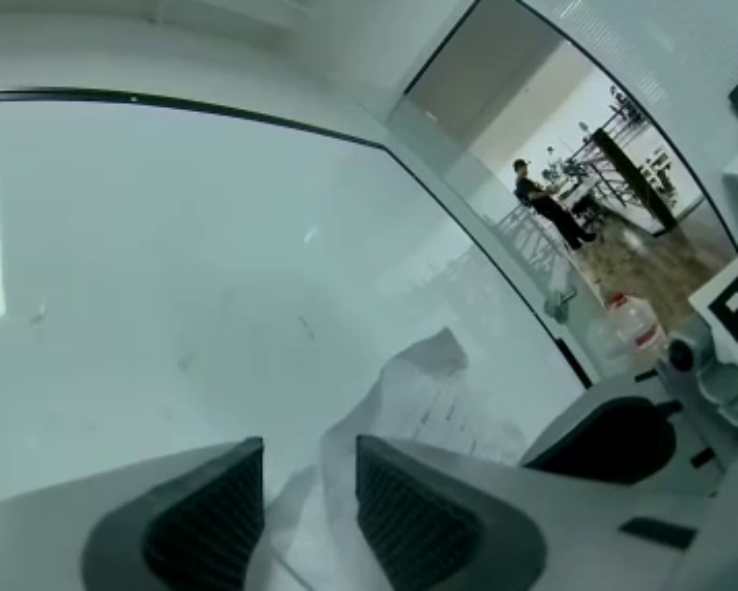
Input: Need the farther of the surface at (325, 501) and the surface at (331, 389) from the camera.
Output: The surface at (331, 389) is farther.
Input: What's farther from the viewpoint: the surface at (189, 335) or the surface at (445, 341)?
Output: The surface at (445, 341) is farther.
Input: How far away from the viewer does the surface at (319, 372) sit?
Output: Looks like 15.7 centimeters.
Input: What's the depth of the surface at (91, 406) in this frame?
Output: I'd say 7.4 centimeters.
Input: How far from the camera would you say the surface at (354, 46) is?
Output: About 175.2 centimeters from the camera.
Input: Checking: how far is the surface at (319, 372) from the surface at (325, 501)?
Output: About 6.2 centimeters apart.
